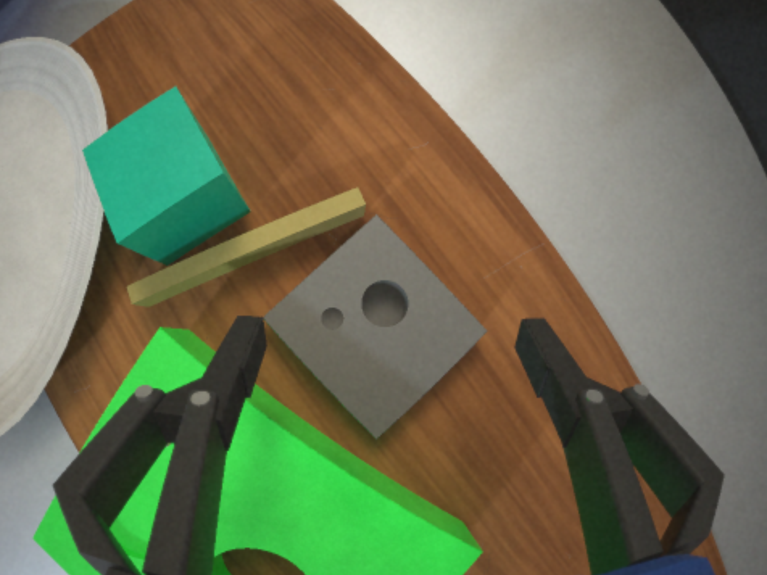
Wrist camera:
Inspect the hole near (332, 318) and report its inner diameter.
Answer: roughly 1 centimetre
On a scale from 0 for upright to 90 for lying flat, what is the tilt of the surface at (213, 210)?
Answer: roughly 0°
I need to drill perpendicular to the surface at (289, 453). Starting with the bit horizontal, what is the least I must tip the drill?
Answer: roughly 90°
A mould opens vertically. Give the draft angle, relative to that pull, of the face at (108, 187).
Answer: roughly 90°
